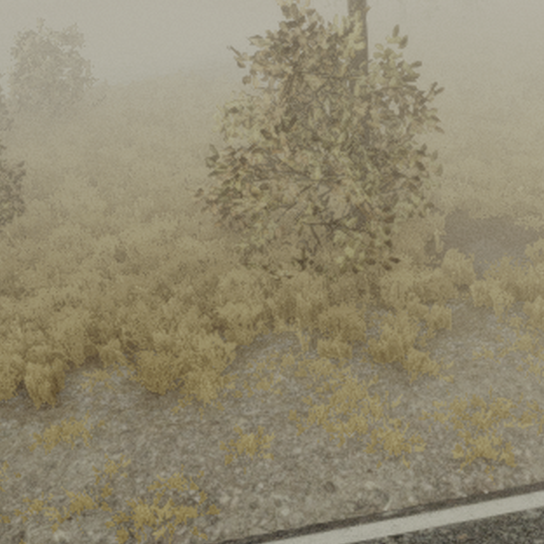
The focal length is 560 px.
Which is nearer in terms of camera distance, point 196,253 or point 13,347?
point 13,347

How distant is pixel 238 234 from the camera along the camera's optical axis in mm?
10438

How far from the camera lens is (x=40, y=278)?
30.3 feet

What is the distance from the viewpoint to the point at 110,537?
193 inches

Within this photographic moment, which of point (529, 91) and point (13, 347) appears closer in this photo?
point (13, 347)

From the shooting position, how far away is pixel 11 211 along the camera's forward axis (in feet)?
39.4

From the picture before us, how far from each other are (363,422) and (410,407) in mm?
672

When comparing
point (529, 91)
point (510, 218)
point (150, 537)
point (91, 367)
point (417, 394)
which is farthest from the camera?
point (529, 91)

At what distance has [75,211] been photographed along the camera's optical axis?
12326 mm

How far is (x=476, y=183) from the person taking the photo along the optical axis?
11.5m

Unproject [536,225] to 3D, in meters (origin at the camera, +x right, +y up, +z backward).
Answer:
(4.81, 0.80, -9.92)

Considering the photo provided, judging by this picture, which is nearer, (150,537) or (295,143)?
(150,537)

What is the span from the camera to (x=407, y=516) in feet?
14.8

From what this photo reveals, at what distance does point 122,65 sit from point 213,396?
2906 centimetres

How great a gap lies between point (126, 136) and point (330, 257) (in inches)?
385

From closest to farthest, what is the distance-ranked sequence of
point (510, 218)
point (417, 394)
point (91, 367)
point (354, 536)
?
point (354, 536) → point (417, 394) → point (91, 367) → point (510, 218)

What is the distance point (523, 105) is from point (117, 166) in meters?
10.6

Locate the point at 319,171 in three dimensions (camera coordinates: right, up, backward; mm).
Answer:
(654, 1234, -7421)

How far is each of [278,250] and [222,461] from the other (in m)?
4.24

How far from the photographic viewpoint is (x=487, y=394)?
593 cm

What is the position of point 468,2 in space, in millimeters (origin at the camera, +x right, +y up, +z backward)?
(9780, 12943, -28851)
